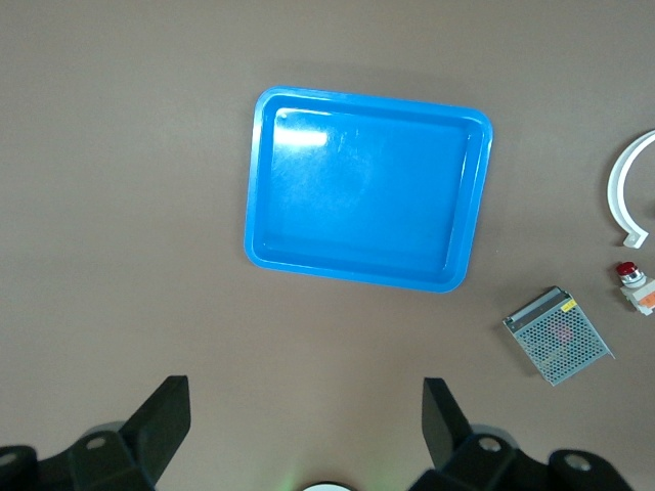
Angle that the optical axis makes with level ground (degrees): 78
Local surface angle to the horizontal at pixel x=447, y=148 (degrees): 1
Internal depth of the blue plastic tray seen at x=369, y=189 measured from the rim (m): 0.029
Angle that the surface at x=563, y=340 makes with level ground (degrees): 6
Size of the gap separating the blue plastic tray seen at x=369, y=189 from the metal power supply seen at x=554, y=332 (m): 0.101
